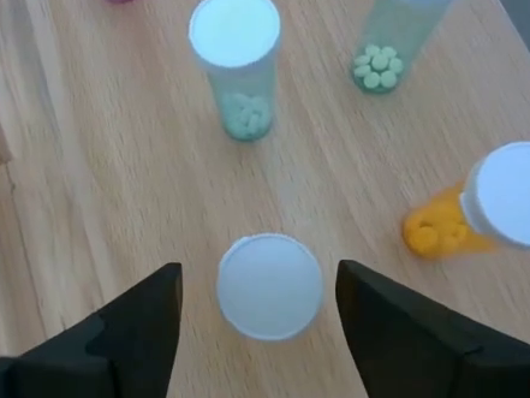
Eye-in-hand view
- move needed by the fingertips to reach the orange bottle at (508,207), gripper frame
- right: 2.3 inches, then up: 0.9 inches, then back: 0.3 inches
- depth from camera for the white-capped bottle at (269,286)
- 3.8 inches
